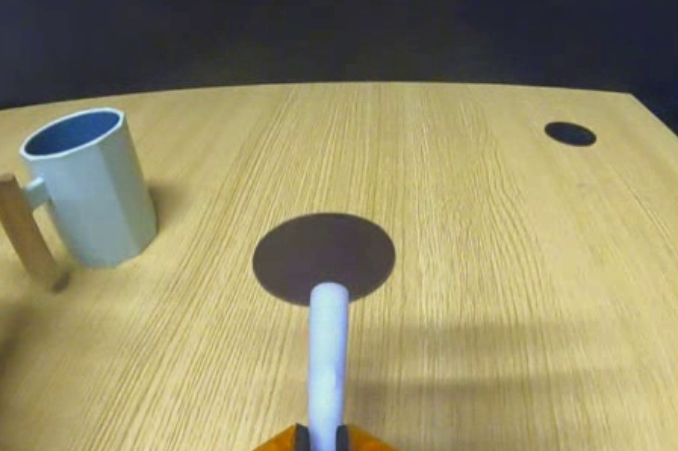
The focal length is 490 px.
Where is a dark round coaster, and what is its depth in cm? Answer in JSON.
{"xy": [324, 256], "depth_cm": 29.6}
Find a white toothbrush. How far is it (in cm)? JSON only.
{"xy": [329, 350], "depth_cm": 14.7}
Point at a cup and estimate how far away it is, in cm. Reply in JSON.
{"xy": [87, 188], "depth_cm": 26.9}
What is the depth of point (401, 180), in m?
0.36
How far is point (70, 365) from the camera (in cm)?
23.7
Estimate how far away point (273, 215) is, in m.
0.34
